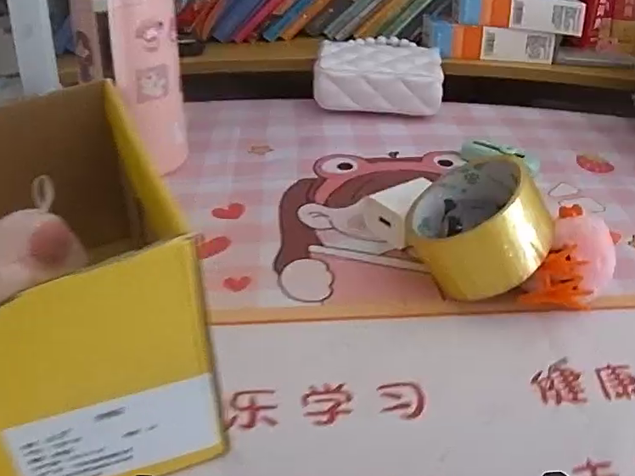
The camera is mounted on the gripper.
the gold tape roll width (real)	76 millimeters
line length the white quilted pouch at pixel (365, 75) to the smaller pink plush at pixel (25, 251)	382 millimeters
